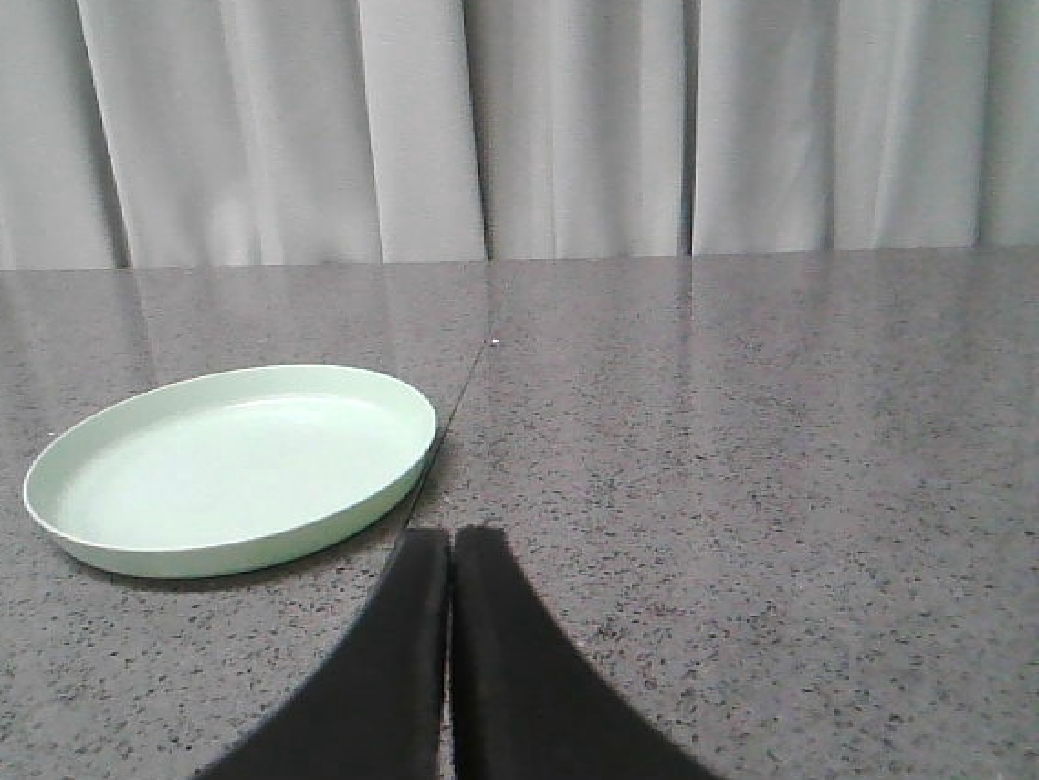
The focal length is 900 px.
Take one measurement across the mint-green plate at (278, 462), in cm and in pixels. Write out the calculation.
True span ≈ 17.4 cm
Edges: (30, 512), (433, 431)
Span in the image = sqrt((433 - 30)^2 + (512 - 431)^2) = 411 px
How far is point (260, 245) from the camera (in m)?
0.789
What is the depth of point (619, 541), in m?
0.357
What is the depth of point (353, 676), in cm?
8.0
